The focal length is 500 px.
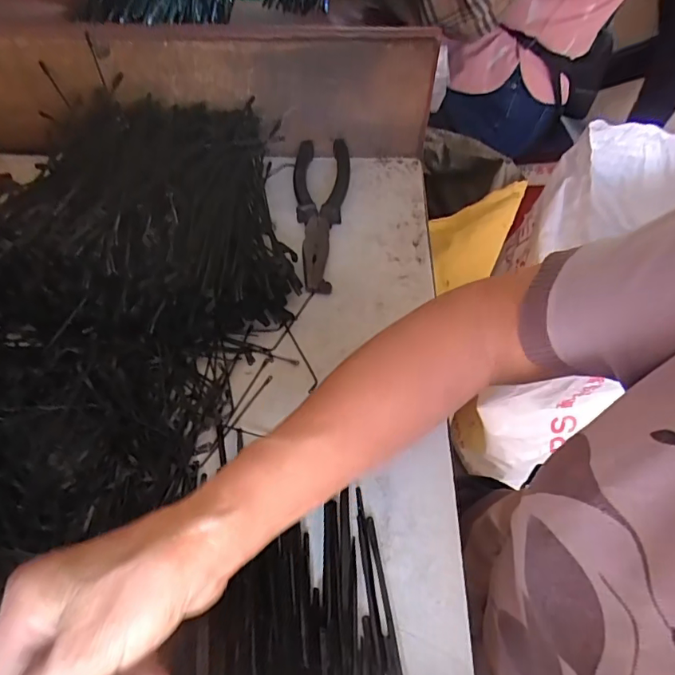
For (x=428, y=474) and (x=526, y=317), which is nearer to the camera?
(x=526, y=317)

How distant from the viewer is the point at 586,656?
19.9cm

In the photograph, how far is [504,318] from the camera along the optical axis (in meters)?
0.28

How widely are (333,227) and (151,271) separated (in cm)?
16.8

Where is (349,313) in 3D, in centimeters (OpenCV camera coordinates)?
(1.0, -1.9, 40.1)

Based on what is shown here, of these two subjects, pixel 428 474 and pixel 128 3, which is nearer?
pixel 428 474

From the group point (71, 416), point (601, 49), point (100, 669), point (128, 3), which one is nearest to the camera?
point (100, 669)

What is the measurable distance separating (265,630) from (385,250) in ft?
0.99

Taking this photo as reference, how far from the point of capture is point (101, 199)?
36.3 cm

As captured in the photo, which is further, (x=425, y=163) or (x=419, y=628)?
(x=425, y=163)

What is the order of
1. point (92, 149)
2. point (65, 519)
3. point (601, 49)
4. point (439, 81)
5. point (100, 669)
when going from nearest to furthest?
point (100, 669)
point (65, 519)
point (92, 149)
point (439, 81)
point (601, 49)

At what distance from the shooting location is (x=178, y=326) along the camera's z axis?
1.195 ft

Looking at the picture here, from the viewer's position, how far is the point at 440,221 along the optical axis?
2.094 ft

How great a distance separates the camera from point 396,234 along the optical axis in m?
0.45

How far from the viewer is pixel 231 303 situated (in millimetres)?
368

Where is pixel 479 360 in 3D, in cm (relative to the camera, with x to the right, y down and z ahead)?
(8.2, 1.3, 28.8)

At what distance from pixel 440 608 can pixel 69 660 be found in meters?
0.19

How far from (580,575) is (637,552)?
0.03m

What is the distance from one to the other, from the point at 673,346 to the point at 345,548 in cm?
20.1

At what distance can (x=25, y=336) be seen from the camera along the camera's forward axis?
0.38 metres

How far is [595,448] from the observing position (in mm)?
221

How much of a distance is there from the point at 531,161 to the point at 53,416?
87.1 centimetres

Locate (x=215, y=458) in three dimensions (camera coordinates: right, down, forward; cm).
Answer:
(-8.0, 8.0, 32.6)
